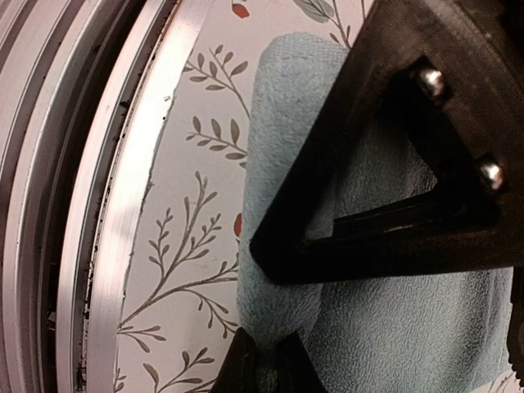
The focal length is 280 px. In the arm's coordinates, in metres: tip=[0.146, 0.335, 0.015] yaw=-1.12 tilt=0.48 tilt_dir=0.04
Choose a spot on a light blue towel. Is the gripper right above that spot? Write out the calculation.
Light blue towel: at (401, 335)
Where the gripper would land: (267, 337)
Gap right in the picture ≈ 0.062 m
Gap up in the picture ≈ -0.014 m
Picture right, in the arm's axes = (cos(yaw), sin(yaw)) = (cos(-1.12), sin(-1.12)) = (0.436, -0.900)
Picture up, in the arm's axes = (-sin(yaw), cos(yaw)) = (0.900, 0.436)
Move = gap right × picture right + gap up × picture up = 0.062 × (0.436, -0.900) + (-0.014) × (0.900, 0.436) = (0.014, -0.062) m
New position = tip + move = (0.146, 0.335) + (0.014, -0.062) = (0.160, 0.273) m
Distance to move = √(0.014² + (-0.062)²) = 0.064 m
Lined up (within 0.02 m)? 0.064 ≥ 0.02, so no
